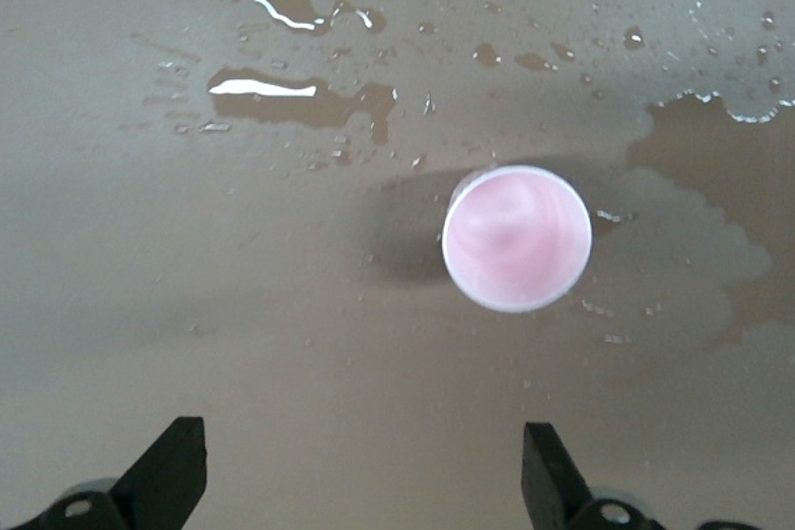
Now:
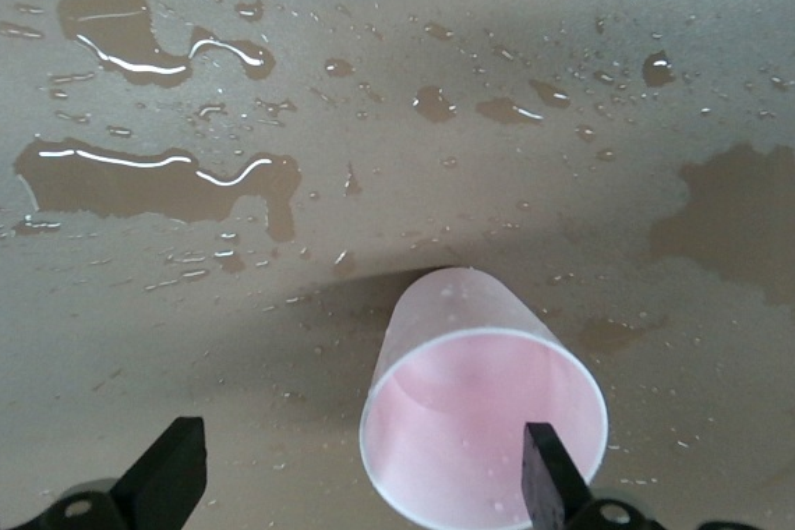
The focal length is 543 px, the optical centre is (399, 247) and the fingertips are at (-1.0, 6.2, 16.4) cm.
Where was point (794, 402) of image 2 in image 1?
[727, 281]
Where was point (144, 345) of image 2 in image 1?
[276, 216]
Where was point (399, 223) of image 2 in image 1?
[459, 135]
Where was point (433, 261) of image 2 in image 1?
[479, 163]
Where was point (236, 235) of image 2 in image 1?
[348, 139]
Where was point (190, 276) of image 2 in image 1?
[313, 168]
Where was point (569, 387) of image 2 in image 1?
[568, 225]
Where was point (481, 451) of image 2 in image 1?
[510, 276]
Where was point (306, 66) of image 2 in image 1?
[406, 26]
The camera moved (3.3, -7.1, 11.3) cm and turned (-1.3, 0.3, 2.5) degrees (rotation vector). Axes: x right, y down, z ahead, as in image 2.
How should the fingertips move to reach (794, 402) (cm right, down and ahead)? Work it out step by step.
Same point in image 1: (727, 281)
Lens distortion: small
Corrected for the turn = (727, 281) rotated by (1.3, -0.3, -2.5) degrees = (724, 254)
Disparity in y = 254 - 402 = -148 px
Pixels from centre = 254 - 247 = 7 px
Depth = (focal length * move down - pixels from centre * move ahead) / disparity = (543 * (-7.1) - 7 * 11.3) / (-148) = (-3855.3 - 79.1) / (-148) = -3934.4 / (-148) = 26.6 cm
Right of the camera ≈ 19.6 cm
Down from the camera ≈ 7.7 cm
From the fingertips = (right, down, depth) - fingertips = (19.6, 7.7, 26.6) - (-1.0, 6.2, 16.4) = (20.6, 1.5, 10.2) cm
If I closed now, would that point be between the fingertips? no
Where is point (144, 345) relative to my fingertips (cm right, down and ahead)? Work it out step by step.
Same point in image 1: (276, 216)
Lens distortion: small
Corrected for the turn = (276, 216) rotated by (1.3, -0.3, -2.5) degrees = (271, 209)
Disparity in y = 209 - 345 = -136 px
Pixels from centre = 209 - 247 = -38 px
Depth = (focal length * move down - pixels from centre * move ahead) / disparity = (543 * (-7.1) - (-38) * 11.3) / (-136) = (-3855.3 - (-429.4)) / (-136) = -3425.9 / (-136) = 25.2 cm
Right of the camera = (x - centre x) * depth / focal length = (144 - 399) * 25.2 / 543 = -11.8 cm
Down from the camera = (y - centre y) * depth / focal length = (345 - 247) * 25.2 / 543 = 4.5 cm
From the fingertips = (right, down, depth) - fingertips = (-11.8, 4.5, 25.2) - (-1.0, 6.2, 16.4) = (-10.8, -1.7, 8.8) cm
If I closed now, would that point be between the fingertips? no
